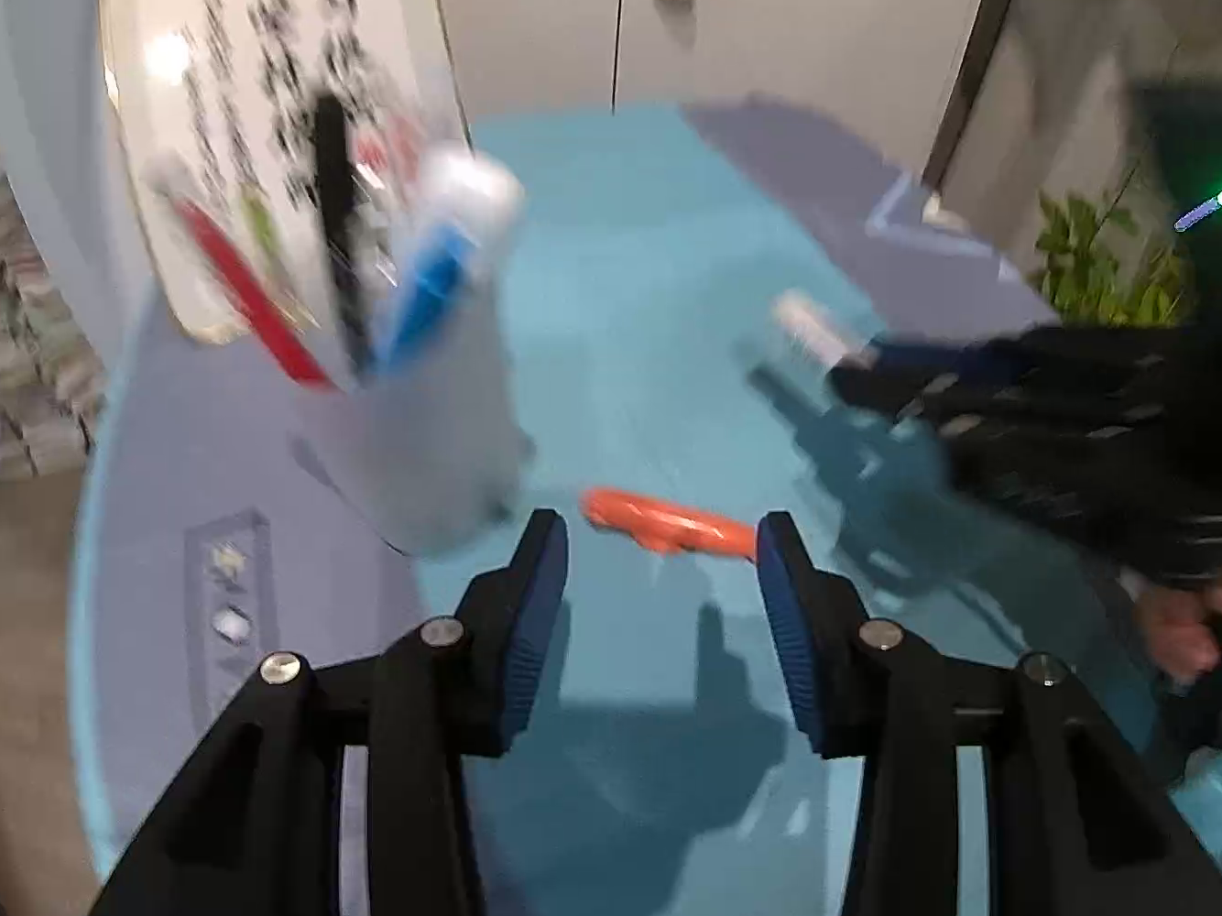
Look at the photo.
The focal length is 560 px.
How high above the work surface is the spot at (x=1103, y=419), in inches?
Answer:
4.1 inches
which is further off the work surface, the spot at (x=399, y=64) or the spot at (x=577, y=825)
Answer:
the spot at (x=399, y=64)
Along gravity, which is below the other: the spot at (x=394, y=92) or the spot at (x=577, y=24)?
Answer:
the spot at (x=577, y=24)
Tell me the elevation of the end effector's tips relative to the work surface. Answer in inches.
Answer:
2.4 inches
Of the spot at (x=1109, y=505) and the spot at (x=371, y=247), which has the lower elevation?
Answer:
the spot at (x=371, y=247)
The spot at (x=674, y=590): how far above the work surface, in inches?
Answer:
0.0 inches
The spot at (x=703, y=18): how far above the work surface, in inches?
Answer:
2.0 inches
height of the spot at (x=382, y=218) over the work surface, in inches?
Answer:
3.7 inches
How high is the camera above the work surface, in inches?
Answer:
7.1 inches
